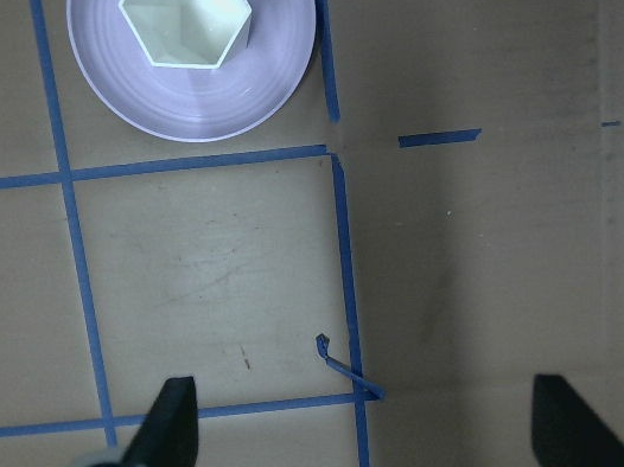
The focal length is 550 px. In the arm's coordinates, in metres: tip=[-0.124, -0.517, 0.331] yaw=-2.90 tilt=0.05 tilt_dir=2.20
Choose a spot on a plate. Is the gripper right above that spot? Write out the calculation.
Plate: pixel (180, 112)
Spot straight below the gripper: (331, 190)
Gap right in the image: about -0.129 m
Gap up in the image: about 0.071 m
Image right, in the arm's axes = (cos(yaw), sin(yaw)) = (cos(-2.90), sin(-2.90)) = (-0.971, -0.239)
Image up, in the arm's axes = (-sin(yaw), cos(yaw)) = (0.239, -0.971)
Move = gap right * image right + gap up * image up = -0.129 * (-0.971, -0.239) + 0.071 * (0.239, -0.971) = (0.142, -0.038) m
Target = tip + move = (-0.124, -0.517) + (0.142, -0.038) = (0.018, -0.555) m
Distance to move = sqrt(0.142^2 + (-0.038)^2) = 0.147 m
Lined up (within 0.02 m)? 0.147 >= 0.02, so no
